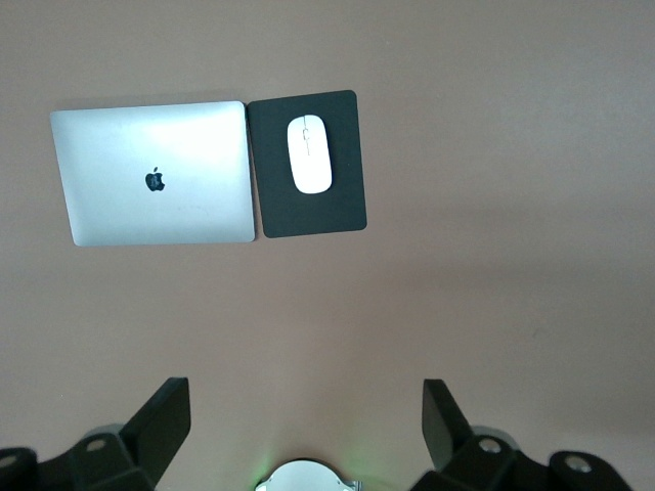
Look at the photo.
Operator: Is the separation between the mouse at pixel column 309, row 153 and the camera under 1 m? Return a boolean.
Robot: True
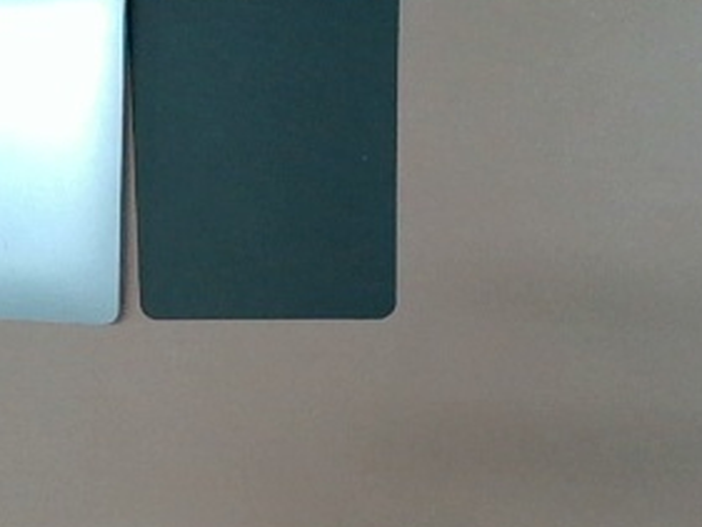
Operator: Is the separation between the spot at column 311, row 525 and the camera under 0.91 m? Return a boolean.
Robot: True
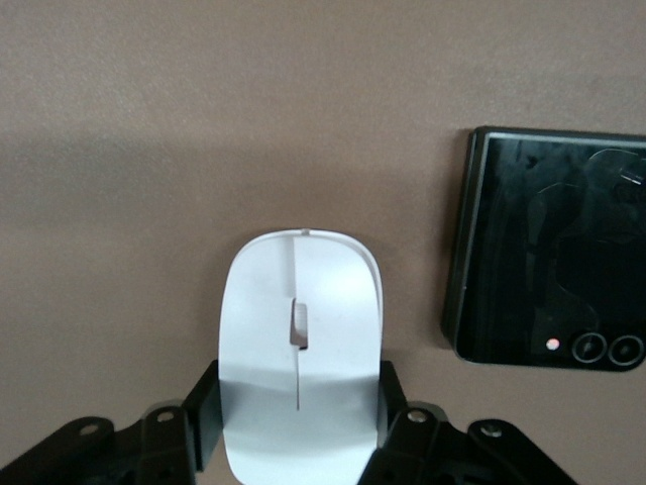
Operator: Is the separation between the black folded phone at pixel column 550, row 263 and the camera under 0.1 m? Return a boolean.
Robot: False
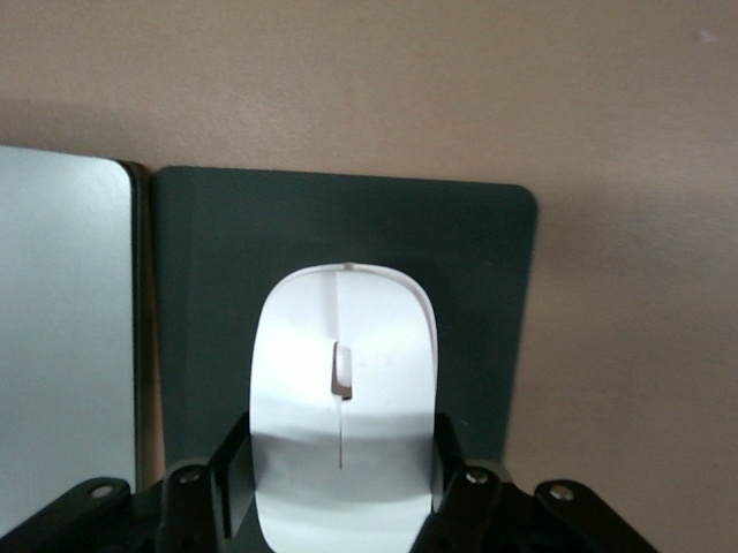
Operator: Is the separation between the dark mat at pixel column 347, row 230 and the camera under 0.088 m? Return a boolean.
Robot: False
